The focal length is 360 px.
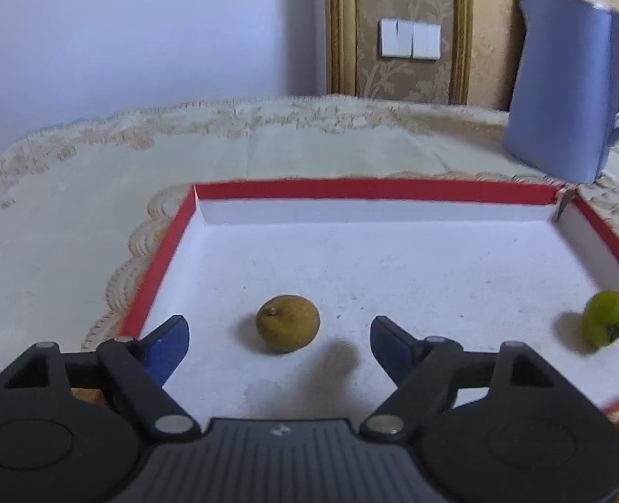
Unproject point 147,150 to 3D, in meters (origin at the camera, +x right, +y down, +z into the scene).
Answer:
(-0.191, -0.120, 0.385)

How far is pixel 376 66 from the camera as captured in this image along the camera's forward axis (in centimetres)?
75.6

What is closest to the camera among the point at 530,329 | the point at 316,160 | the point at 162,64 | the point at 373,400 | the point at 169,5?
the point at 373,400

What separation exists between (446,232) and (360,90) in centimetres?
64.8

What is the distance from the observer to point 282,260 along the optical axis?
22.7 centimetres

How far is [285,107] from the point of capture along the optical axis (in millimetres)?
506

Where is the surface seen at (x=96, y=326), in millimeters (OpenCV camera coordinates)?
(-123, 45, 180)

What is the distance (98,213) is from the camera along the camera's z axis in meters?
0.276

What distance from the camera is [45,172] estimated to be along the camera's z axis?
354 mm

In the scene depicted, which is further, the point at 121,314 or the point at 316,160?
the point at 316,160

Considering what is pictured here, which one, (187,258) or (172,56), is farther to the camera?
(172,56)

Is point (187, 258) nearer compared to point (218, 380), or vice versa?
point (218, 380)

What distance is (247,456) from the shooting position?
0.054 m

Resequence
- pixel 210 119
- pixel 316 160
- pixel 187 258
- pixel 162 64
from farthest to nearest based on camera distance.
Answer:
pixel 162 64
pixel 210 119
pixel 316 160
pixel 187 258

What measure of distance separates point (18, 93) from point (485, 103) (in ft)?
4.246

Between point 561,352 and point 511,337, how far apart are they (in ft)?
0.118

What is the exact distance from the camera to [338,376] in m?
0.162

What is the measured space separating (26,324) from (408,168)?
0.353 metres

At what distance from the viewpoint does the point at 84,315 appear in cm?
18.5

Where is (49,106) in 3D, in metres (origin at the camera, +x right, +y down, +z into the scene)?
(-0.642, -0.357, 0.670)

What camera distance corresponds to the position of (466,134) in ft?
1.444

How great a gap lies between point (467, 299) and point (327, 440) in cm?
16.9

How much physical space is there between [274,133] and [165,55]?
509 millimetres
